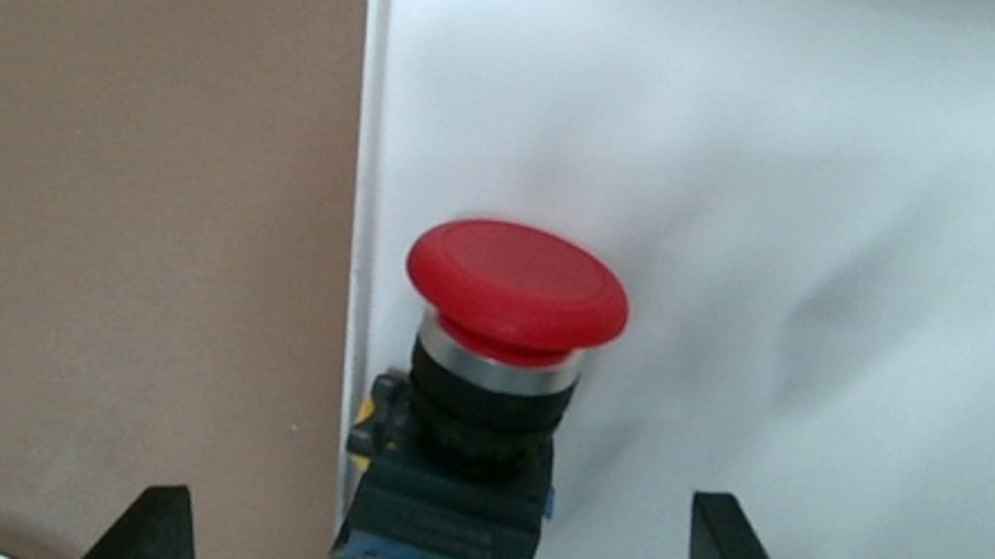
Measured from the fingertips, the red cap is 2 inches away.
